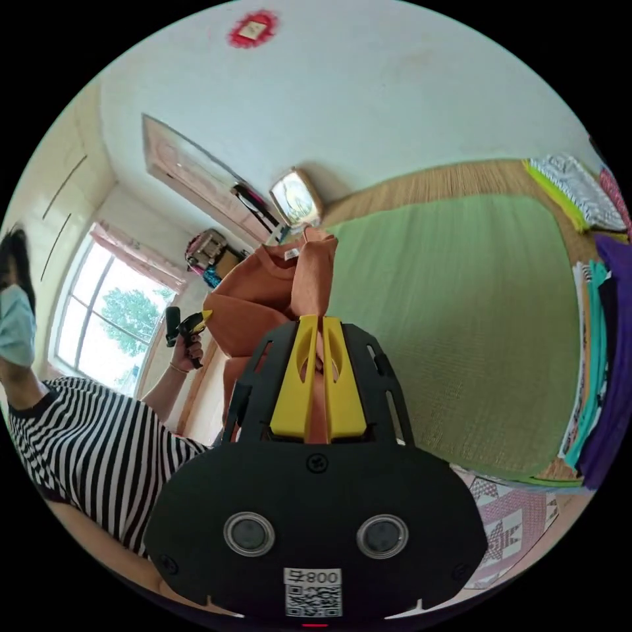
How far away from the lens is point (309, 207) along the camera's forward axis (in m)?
1.025

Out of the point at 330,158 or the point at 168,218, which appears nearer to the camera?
the point at 330,158

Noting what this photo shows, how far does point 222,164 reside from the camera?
972mm

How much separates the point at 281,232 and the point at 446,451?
4.900 ft

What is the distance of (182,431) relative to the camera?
2.481 metres

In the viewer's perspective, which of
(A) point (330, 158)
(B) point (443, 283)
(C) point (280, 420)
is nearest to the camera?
(C) point (280, 420)

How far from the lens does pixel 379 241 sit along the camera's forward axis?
0.600 metres

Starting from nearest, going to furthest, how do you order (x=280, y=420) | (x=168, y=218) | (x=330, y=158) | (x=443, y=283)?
(x=280, y=420) → (x=443, y=283) → (x=330, y=158) → (x=168, y=218)

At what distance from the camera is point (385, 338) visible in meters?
0.427

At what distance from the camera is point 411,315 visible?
0.410 m

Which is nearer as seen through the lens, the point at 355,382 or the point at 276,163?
the point at 355,382

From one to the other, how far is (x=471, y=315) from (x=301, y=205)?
1.122m

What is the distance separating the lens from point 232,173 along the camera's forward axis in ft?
3.429

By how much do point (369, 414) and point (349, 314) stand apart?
0.490 m

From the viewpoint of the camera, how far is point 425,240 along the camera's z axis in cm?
46.5

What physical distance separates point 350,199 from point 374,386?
109.3 cm

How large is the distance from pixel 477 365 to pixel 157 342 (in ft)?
11.335

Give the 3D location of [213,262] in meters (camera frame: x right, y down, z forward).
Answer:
(-1.346, -0.743, 2.084)

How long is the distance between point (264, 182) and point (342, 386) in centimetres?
145.6

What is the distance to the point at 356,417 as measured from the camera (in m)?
0.063

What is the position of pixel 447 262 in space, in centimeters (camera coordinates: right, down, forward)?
(33.3, -14.9, 39.4)

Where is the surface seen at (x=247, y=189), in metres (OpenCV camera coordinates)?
(-0.553, -1.015, 1.161)

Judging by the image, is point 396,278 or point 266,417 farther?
point 396,278
